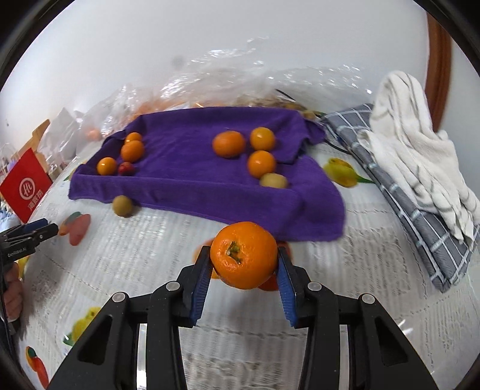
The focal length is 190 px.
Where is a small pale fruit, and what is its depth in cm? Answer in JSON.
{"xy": [275, 180], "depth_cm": 17.3}
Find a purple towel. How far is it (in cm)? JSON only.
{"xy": [195, 188], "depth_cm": 16.3}
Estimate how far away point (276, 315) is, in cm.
11.6
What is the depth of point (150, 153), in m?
0.265
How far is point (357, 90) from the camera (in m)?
0.233
